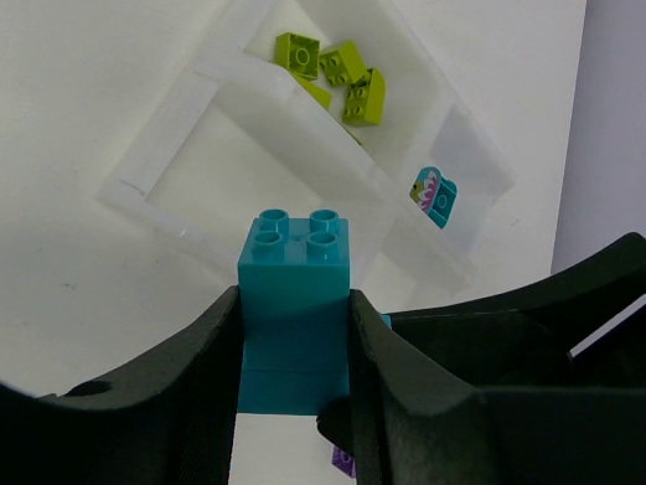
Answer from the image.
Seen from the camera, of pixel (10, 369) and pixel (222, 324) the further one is pixel (10, 369).
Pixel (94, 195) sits 327 millimeters from the camera.
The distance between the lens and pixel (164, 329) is 368 millimeters.
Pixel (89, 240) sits 328 millimeters from the camera.
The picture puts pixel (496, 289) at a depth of 653 millimeters.
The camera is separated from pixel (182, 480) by 77 millimeters.
